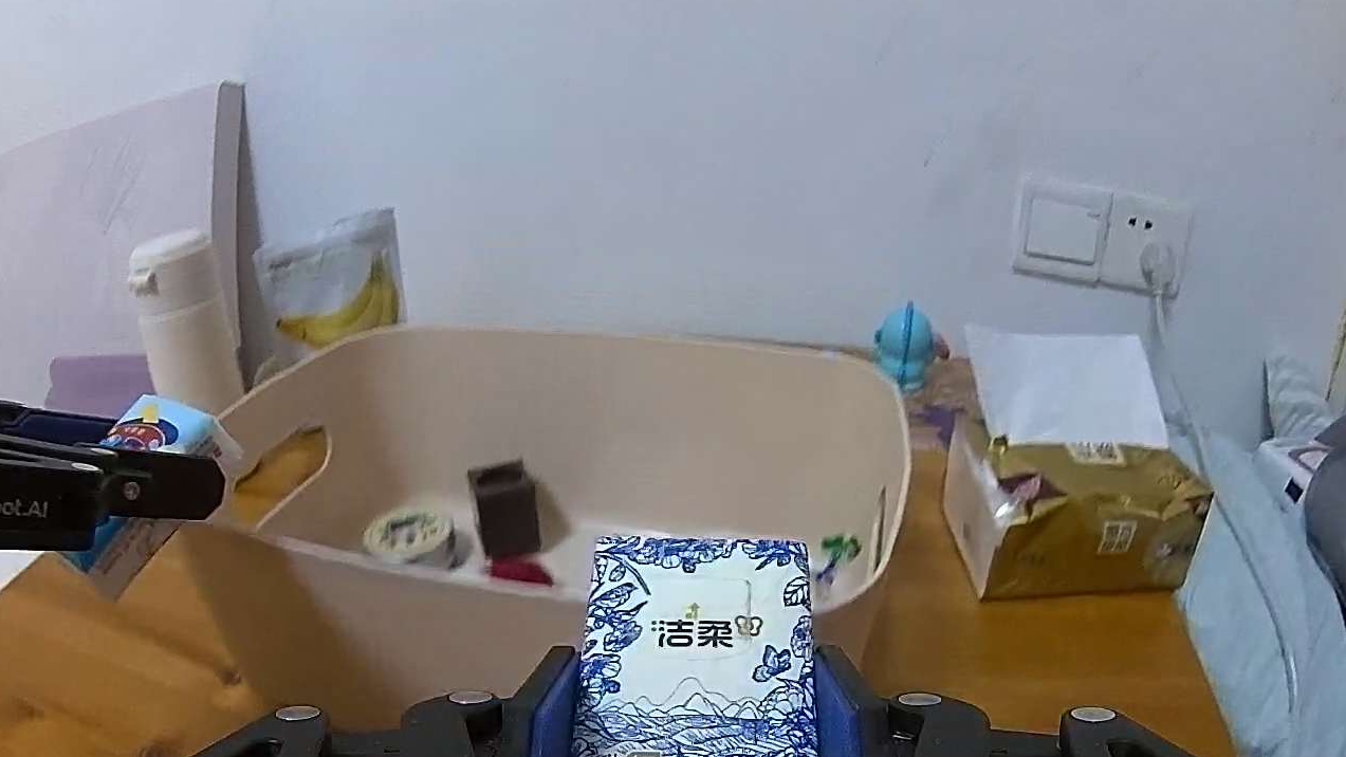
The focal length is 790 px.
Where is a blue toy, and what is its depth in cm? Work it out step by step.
Location: (906, 344)
Edges: (883, 322), (927, 367)
Apparent size = sqrt((927 - 883)**2 + (367 - 322)**2) = 63 px
True size ~ 5.2 cm
Depth = focal length * true size / apparent size = 790 * 5.2 / 63 = 65.2 cm
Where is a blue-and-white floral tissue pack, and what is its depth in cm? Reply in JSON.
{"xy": [695, 706], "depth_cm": 12.7}
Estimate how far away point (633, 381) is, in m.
0.405
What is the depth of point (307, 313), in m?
0.543
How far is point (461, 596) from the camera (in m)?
0.222
